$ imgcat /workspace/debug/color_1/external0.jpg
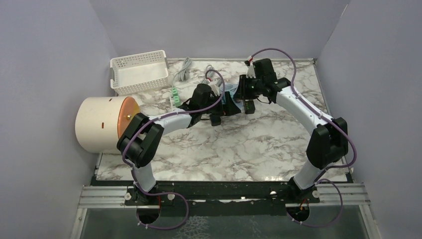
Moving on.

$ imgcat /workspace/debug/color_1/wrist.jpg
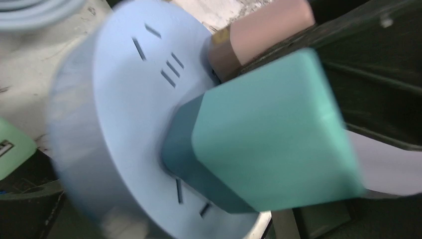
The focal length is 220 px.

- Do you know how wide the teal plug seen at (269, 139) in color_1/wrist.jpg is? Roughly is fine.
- 4 centimetres, roughly.
